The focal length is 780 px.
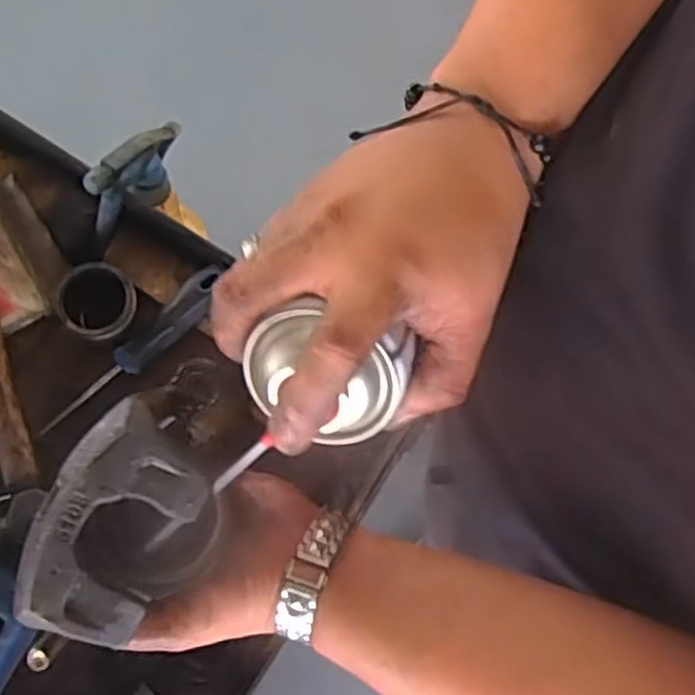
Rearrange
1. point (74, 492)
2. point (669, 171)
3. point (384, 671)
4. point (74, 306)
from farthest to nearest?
point (74, 306)
point (384, 671)
point (74, 492)
point (669, 171)

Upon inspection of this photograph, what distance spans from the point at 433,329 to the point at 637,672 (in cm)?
15.8

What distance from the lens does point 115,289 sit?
1.762ft

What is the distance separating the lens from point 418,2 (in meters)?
1.694

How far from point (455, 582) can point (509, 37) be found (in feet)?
0.771

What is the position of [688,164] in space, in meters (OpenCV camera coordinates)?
(0.105, -0.057, 0.258)

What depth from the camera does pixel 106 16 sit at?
1659mm

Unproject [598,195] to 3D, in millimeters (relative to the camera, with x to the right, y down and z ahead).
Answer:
(87, -53, 289)

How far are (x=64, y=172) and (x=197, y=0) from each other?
1.310 metres

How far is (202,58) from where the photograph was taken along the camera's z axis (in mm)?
1712

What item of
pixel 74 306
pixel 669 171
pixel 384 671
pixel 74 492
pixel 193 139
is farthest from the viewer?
pixel 193 139

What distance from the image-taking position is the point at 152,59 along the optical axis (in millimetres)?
1697

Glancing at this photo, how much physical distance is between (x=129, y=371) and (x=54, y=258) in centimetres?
10.0

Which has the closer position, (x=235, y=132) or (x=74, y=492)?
(x=74, y=492)

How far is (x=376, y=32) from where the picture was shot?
171.5cm

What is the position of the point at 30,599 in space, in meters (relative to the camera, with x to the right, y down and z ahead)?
(-0.126, 0.100, 0.295)

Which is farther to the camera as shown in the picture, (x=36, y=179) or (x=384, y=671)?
(x=36, y=179)

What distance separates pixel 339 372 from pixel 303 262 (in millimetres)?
49

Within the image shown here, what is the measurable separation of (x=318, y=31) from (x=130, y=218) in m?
1.311

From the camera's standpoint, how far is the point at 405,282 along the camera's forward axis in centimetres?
28.4

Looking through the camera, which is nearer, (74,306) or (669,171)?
(669,171)

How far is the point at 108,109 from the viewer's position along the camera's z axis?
168.4 cm

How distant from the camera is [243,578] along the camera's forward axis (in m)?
0.378
